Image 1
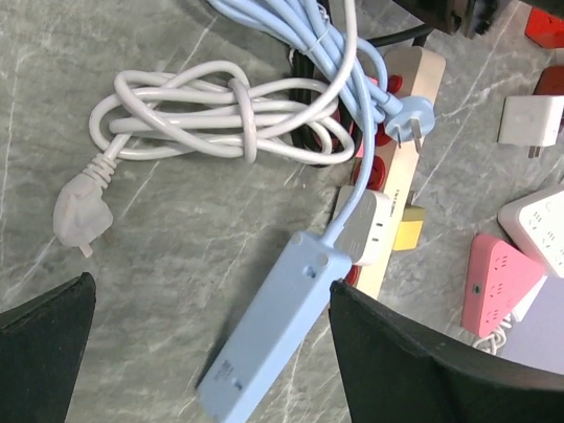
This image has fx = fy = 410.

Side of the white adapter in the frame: right.
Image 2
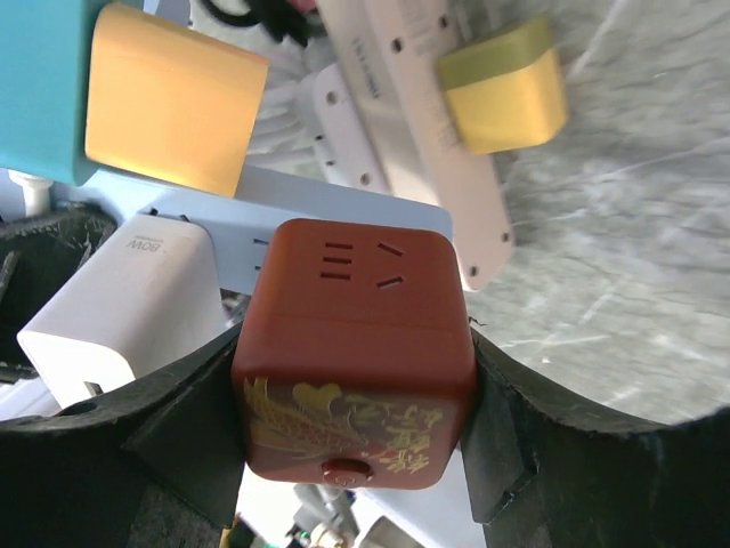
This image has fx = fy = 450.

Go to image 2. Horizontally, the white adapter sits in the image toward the left.
